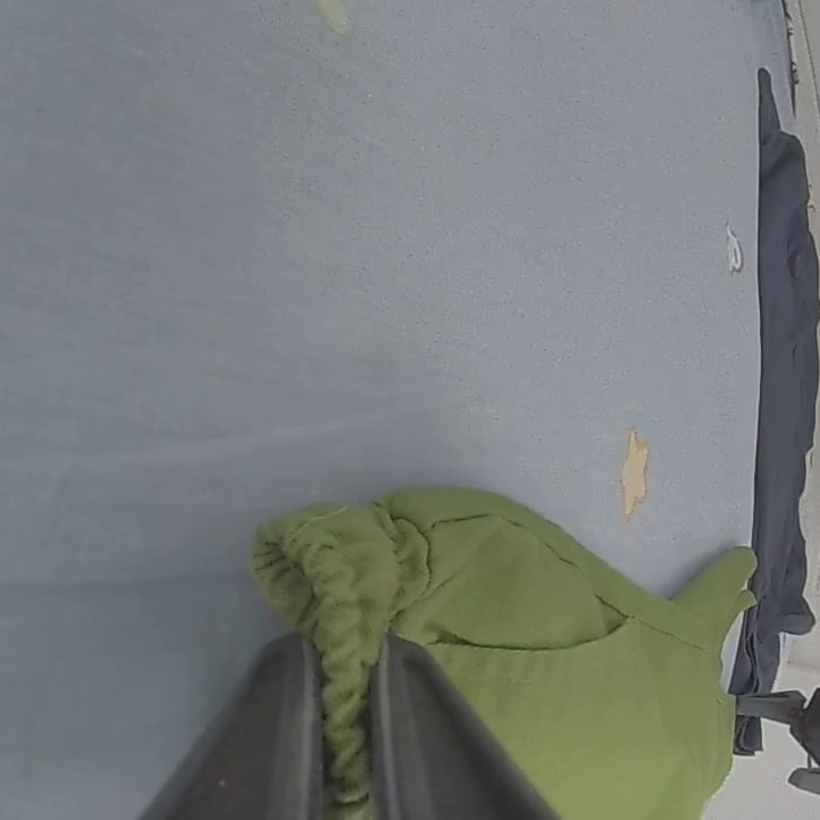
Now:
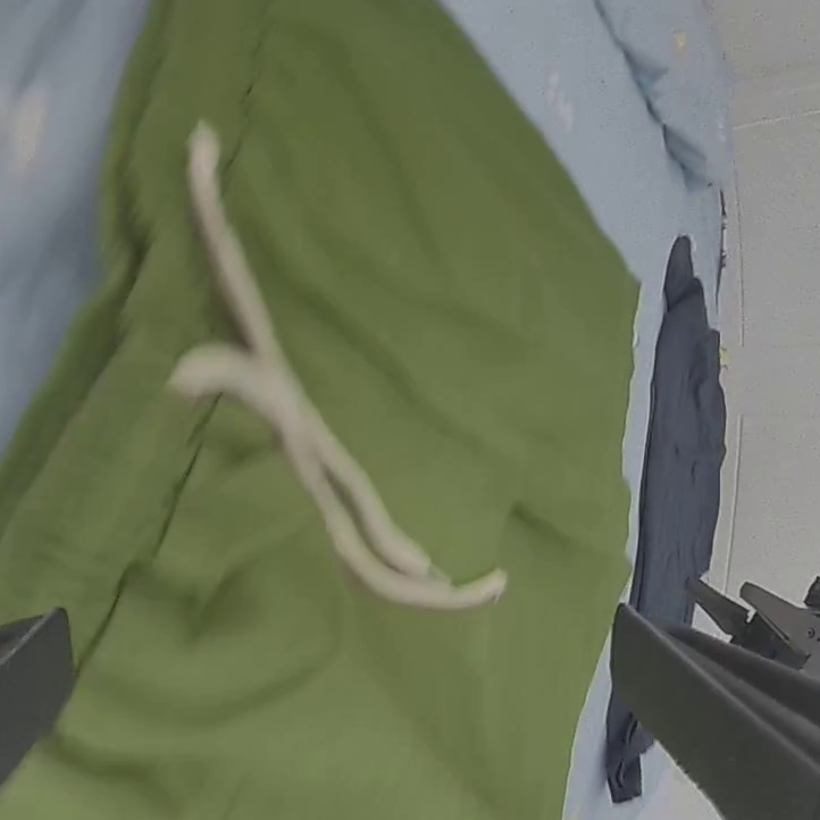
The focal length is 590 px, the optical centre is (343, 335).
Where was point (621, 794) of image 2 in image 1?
[743, 747]
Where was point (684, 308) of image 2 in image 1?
[779, 180]
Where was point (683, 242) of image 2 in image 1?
[764, 85]
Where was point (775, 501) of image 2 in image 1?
out of view
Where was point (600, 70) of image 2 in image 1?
out of view
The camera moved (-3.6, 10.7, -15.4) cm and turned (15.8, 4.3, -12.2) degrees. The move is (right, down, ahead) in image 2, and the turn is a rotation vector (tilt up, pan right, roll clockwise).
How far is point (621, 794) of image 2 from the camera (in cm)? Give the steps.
Same point in image 1: (743, 747)
Lens distortion: too large to triangulate
Depth ≈ 48.7 cm
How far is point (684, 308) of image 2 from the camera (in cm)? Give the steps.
Same point in image 1: (779, 180)
Lens distortion: too large to triangulate
Depth ≈ 63.9 cm
